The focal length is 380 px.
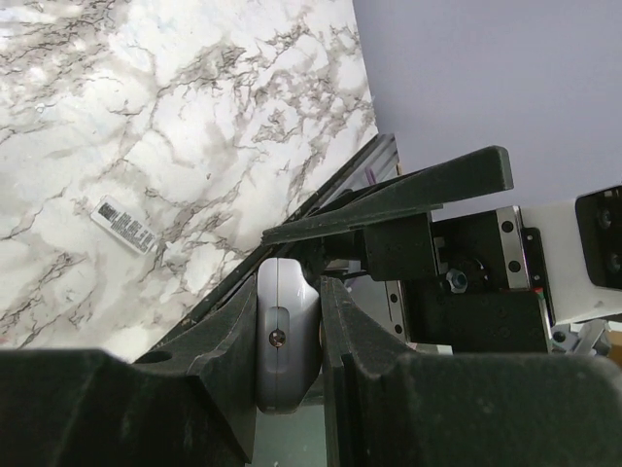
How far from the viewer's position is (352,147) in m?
0.647

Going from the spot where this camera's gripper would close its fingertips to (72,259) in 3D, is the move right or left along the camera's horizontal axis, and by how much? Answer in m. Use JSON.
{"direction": "left", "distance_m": 0.179}

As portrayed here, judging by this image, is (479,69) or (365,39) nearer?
(479,69)

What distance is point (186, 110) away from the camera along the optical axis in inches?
14.43

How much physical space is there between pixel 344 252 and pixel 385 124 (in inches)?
13.06

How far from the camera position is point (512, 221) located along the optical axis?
18.6cm

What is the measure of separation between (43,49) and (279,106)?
263mm

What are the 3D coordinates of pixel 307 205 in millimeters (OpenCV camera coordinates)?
(-9, -46, 547)

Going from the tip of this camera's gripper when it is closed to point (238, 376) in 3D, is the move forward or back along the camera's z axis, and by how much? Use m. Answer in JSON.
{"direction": "back", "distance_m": 0.066}

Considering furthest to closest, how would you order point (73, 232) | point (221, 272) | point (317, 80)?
1. point (317, 80)
2. point (221, 272)
3. point (73, 232)

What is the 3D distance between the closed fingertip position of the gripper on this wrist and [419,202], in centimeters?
7.8

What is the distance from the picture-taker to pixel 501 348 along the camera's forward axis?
0.624ft

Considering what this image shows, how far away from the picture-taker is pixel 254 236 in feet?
1.502

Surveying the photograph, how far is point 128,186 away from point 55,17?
12.9cm

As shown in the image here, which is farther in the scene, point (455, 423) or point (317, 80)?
point (317, 80)

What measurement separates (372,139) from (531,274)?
1.865ft

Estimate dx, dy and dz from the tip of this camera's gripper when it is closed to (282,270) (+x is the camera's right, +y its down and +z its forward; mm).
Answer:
(-3, -9, -30)

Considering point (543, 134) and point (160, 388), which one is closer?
point (160, 388)

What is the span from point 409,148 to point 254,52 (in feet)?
1.355

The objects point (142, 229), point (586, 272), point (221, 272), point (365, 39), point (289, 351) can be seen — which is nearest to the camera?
point (289, 351)

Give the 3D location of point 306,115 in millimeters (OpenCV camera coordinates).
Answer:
(-10, -171, 531)

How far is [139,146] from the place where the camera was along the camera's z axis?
1.082ft

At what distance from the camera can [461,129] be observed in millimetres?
684

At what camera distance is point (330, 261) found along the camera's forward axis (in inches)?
23.19

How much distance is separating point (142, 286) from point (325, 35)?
44.0cm

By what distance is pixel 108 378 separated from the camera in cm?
3.4

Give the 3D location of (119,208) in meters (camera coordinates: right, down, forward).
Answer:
(-0.162, -0.025, 0.315)
